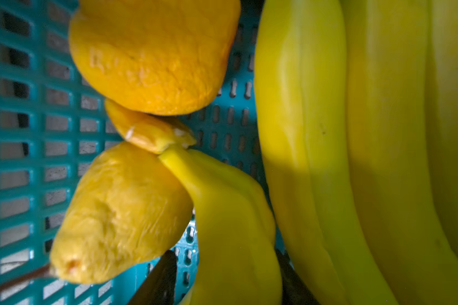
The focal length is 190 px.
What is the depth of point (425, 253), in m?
0.072
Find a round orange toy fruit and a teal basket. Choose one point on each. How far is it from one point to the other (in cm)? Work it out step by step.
Round orange toy fruit: pixel (151, 41), depth: about 6.4 cm
Teal basket: pixel (30, 126), depth: about 7.6 cm
Difference in the image plane: about 6.0 cm
Depth difference = 7.6 - 6.4 = 1.2 cm
Distance = sqrt(difference in the image plane^2 + depth difference^2) = sqrt(6.0^2 + 1.2^2) = 6.1 cm
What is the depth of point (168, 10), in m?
0.063
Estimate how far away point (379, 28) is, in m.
0.066
